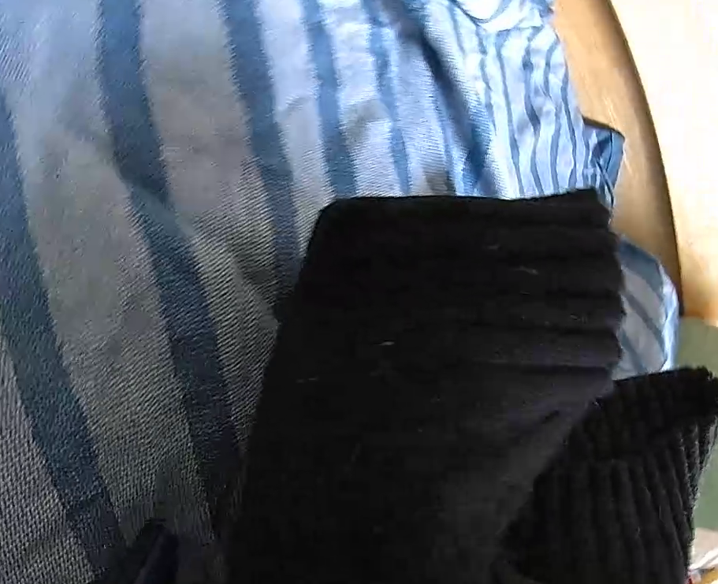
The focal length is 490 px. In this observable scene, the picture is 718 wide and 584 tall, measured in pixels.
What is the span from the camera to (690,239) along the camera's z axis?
1.682ft

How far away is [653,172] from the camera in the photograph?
47.2cm

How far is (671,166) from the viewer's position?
1.486 feet

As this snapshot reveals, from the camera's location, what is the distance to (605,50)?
389 millimetres

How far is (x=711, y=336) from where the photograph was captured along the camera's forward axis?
1.922 ft

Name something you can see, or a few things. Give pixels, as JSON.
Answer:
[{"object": "black ribbed knit garment", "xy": [445, 355]}]

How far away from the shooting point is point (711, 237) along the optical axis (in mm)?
496

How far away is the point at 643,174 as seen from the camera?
18.83 inches

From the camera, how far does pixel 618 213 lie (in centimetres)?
53.4
